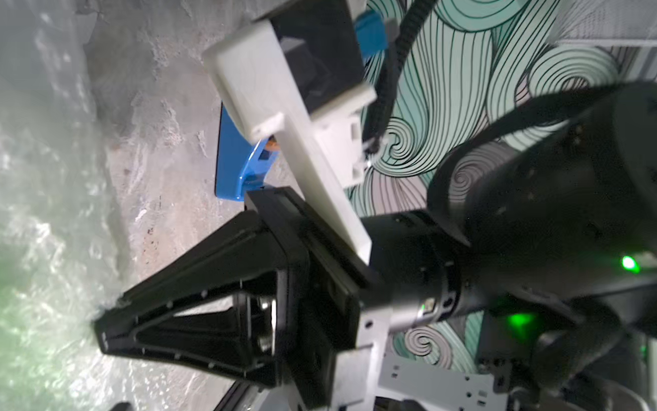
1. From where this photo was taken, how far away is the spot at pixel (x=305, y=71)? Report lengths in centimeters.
I'd estimate 11.3 centimeters.
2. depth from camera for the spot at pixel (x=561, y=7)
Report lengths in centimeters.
Its depth is about 61.2 centimeters.
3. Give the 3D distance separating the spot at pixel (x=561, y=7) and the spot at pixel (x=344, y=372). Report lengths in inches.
I get 27.1 inches.
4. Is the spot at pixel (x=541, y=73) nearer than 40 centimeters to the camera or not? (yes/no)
No.
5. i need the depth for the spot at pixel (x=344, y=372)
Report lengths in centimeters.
About 12.6 centimeters.
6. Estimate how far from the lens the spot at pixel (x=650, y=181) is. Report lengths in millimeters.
About 117 millimeters.
